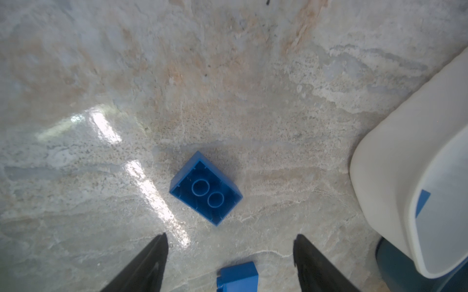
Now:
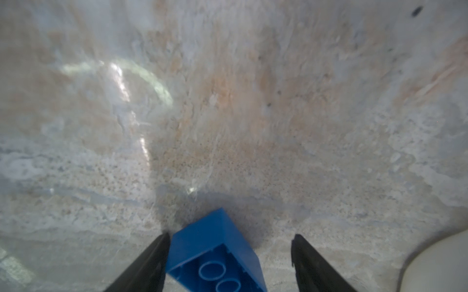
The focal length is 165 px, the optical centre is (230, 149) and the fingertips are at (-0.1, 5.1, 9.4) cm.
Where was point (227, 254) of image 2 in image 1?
[206, 171]
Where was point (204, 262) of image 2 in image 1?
[193, 181]
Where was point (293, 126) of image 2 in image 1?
[225, 84]
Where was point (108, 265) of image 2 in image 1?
[132, 224]
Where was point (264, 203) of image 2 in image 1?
[226, 143]
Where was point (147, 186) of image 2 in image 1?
[145, 150]
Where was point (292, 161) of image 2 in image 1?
[233, 108]
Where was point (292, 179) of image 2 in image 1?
[239, 121]
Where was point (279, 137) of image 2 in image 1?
[220, 94]
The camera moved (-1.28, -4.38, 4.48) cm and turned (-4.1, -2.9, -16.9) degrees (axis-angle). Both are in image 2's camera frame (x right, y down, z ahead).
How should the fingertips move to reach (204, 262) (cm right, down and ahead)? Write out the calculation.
In image 1: (193, 181)
Lens distortion: small
Corrected for the turn = (193, 181) rotated by (4.1, 2.9, 16.9) degrees = (196, 158)
Disparity in y = 158 - 262 = -104 px
Pixels from centre = 158 - 149 = 9 px
Depth = (focal length * move down - pixels from centre * move ahead) / disparity = (165 * (-4.38) - 9 * 4.48) / (-104) = (-722.7 - 40.32) / (-104) = -763.02 / (-104) = 7.3 cm
Right of the camera ≈ -1.2 cm
Down from the camera ≈ 4.7 cm
From the fingertips = (right, down, depth) - fingertips = (-1.2, 4.7, 7.3) - (-0.1, 5.1, 9.4) = (-1.1, -0.4, -2.1) cm
Between the fingers? maybe
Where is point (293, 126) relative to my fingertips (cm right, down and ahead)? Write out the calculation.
In image 1: (225, 84)
Lens distortion: small, but non-square pixels can throw off triangulation
Depth by eye ≈ 8.0 cm
Right of the camera = (x - centre x) * depth / focal length = (293 - 230) * 8.0 / 165 = 3.1 cm
Down from the camera = (y - centre y) * depth / focal length = (126 - 149) * 8.0 / 165 = -1.1 cm
From the fingertips = (right, down, depth) - fingertips = (3.1, -1.1, 8.0) - (-0.1, 5.1, 9.4) = (3.2, -6.2, -1.4) cm
Between the fingers? no
